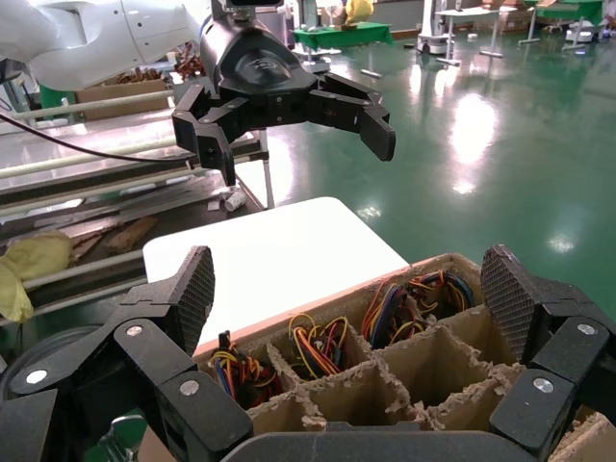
How far is the surface at (371, 262) from where the picture was taken? 102.0 centimeters
Measure the surface at (356, 356) to the surface at (172, 240), straight line. 78.9 centimeters
How far from the camera would you say the surface at (163, 239) is? 114.5 centimeters
Relative to the camera, is the surface at (44, 249) nearer than the surface at (595, 257)? True or false? true
Please compute the straight-line distance between the surface at (163, 239) and the surface at (44, 249). 68.9 centimeters
How far into the scene is the surface at (356, 356), counting from the camera? 48.3 centimeters
what's the gap in depth from the surface at (172, 240) to the surface at (32, 284) 29.1 centimeters
How far are the surface at (595, 257) and the surface at (32, 284) from each other? 235.2 centimeters
